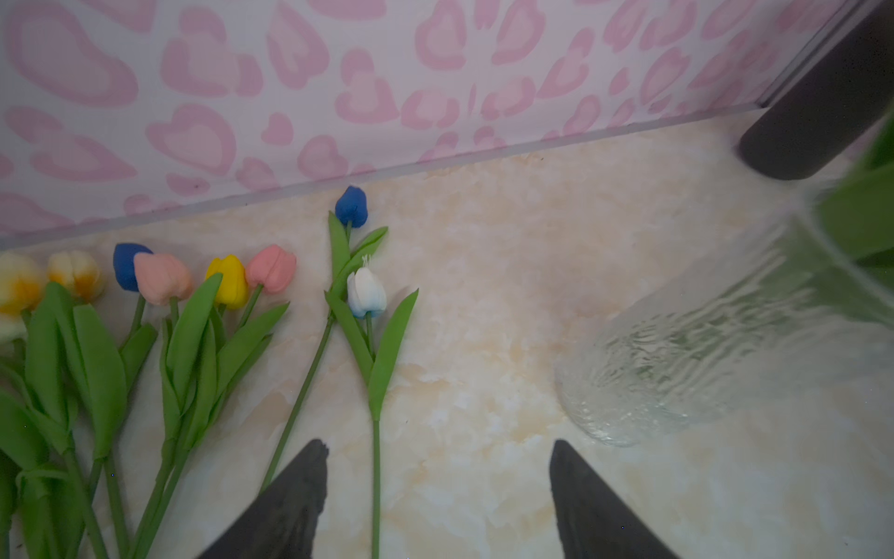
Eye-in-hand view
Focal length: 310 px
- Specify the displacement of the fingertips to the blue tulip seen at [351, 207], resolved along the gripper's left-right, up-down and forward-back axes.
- Left 82 mm, up 5 mm, forward 260 mm
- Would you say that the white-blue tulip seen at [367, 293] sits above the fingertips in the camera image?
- Yes
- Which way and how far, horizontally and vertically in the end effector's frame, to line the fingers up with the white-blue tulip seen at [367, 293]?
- Left 56 mm, down 44 mm
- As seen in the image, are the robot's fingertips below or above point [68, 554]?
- Above
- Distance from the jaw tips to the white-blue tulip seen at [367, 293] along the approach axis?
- 177 mm
